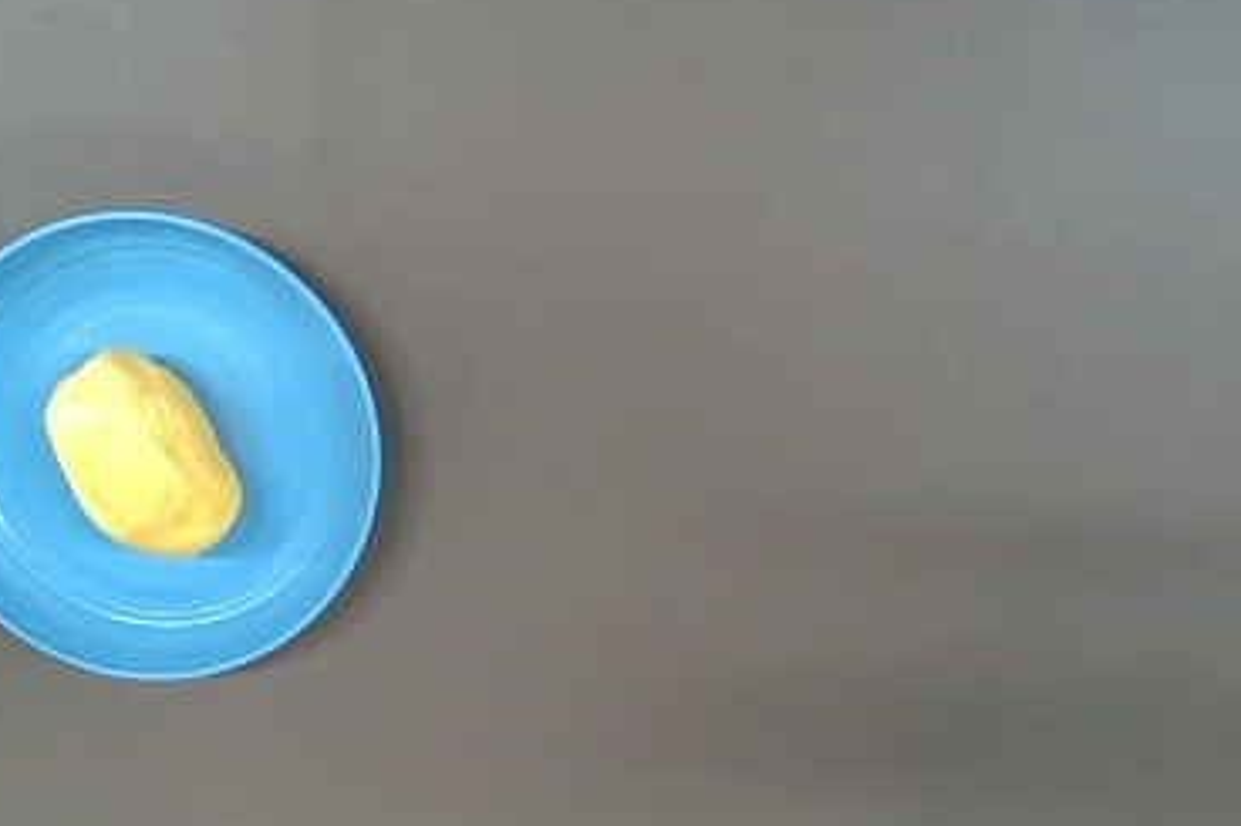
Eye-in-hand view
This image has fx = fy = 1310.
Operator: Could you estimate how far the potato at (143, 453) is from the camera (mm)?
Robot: 515 mm.
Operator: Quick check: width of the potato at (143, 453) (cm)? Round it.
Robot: 6 cm.
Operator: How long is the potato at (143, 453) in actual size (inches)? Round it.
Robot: 3 in.
